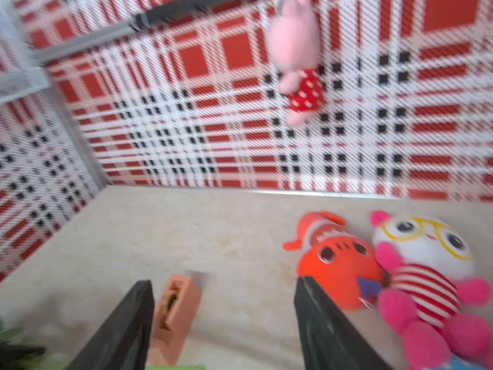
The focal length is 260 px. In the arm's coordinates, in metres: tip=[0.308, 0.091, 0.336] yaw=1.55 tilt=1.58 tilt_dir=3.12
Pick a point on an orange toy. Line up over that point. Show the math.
Orange toy: at (339, 259)
Spot straight below the gripper: below the image
Offset right in the image: about 0.110 m
Offset up in the image: about 0.201 m
Image right, in the arm's axes = (cos(yaw), sin(yaw)) = (cos(1.55), sin(1.55)) = (0.021, 1.000)
Image up, in the arm's axes = (-sin(yaw), cos(yaw)) = (-1.000, 0.021)
Move = offset right * image right + offset up * image up = 0.110 * (0.021, 1.000) + 0.201 * (-1.000, 0.021) = (-0.199, 0.114) m
Goal = tip + move = (0.308, 0.091) + (-0.199, 0.114) = (0.109, 0.205) m
Length of the move = sqrt((-0.199)^2 + 0.114^2) = 0.229 m
Already lined up (within 0.02 m)? 0.229 >= 0.02, so no
